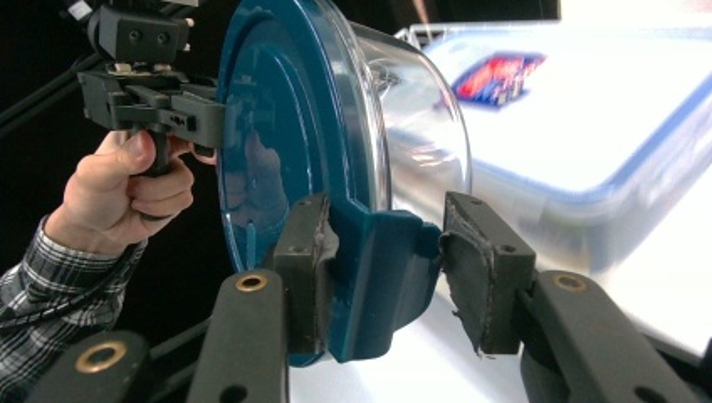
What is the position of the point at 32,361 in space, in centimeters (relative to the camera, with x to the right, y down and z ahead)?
(-28.3, 14.1, 31.9)

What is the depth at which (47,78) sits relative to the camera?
2.642 feet

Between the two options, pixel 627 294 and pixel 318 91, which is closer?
pixel 318 91

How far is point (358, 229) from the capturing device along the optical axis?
82 millimetres

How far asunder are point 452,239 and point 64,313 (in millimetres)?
372

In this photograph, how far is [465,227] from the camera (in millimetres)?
83

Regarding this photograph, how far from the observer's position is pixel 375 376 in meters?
0.408

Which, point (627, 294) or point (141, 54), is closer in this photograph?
point (141, 54)

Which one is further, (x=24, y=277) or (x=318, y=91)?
(x=24, y=277)

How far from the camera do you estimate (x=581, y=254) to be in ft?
0.567

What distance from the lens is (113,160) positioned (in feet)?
0.744

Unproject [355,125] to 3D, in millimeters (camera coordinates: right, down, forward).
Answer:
(0, -20, 94)

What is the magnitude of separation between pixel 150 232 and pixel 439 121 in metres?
0.256

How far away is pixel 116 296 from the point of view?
13.72 inches

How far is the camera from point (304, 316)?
0.229ft

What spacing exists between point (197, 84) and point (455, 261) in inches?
9.56

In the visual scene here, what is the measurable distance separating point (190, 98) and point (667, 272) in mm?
424
